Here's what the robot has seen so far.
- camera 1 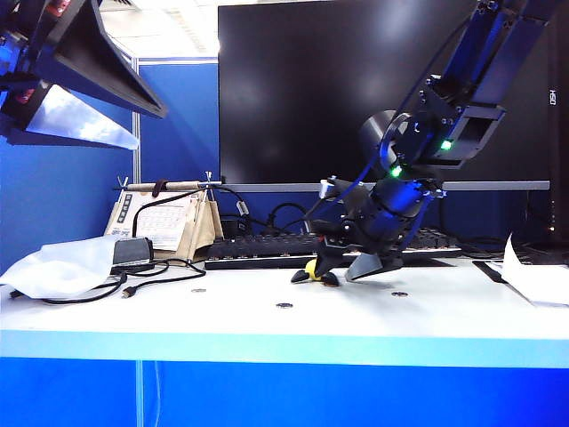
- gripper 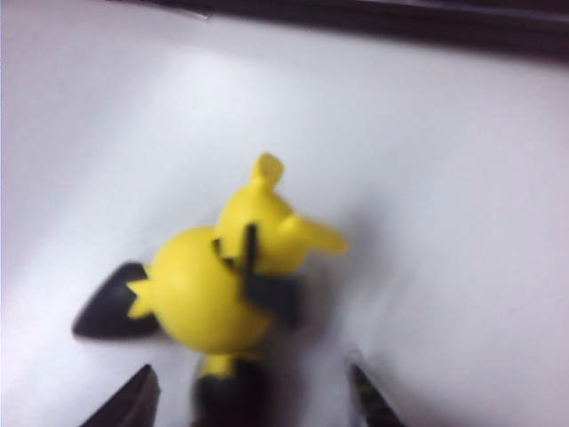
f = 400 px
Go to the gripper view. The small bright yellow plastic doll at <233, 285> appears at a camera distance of 91 mm.
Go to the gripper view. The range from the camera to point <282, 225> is 89 mm.
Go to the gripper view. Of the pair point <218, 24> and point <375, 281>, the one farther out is point <218, 24>.
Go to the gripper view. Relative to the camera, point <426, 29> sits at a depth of 129 mm.
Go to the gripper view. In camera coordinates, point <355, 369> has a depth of 102 mm.
